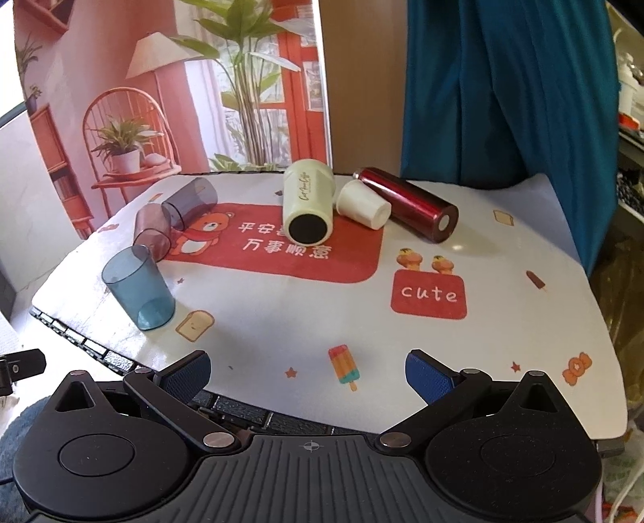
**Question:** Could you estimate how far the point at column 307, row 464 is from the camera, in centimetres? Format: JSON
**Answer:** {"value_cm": 5.1}

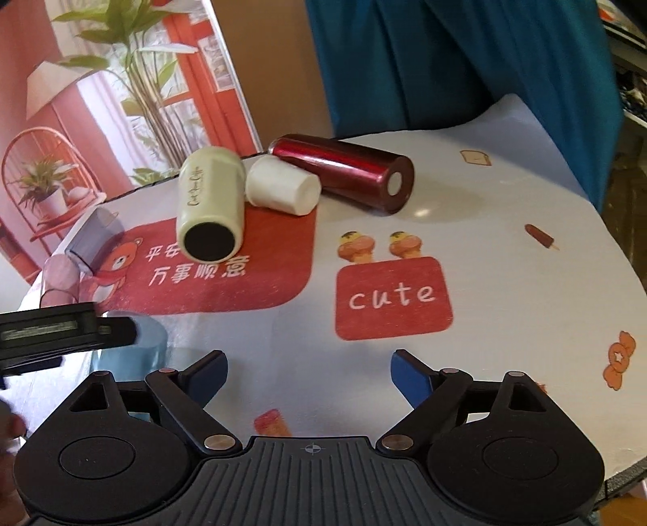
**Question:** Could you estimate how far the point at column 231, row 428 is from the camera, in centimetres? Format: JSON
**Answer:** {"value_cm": 20.3}

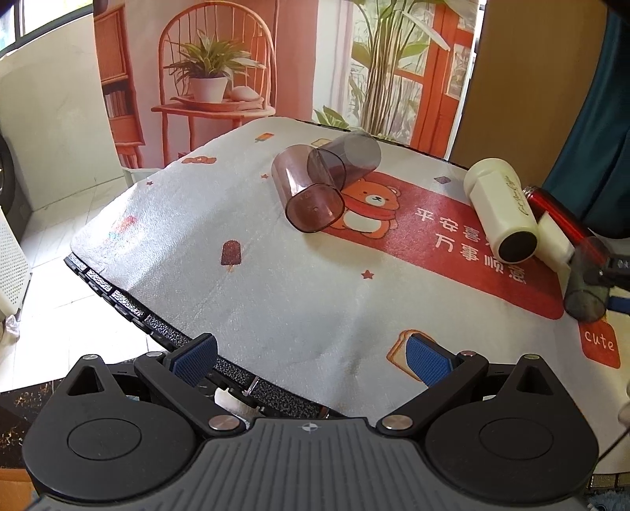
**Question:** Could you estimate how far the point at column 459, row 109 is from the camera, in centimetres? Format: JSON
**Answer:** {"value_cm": 62.1}

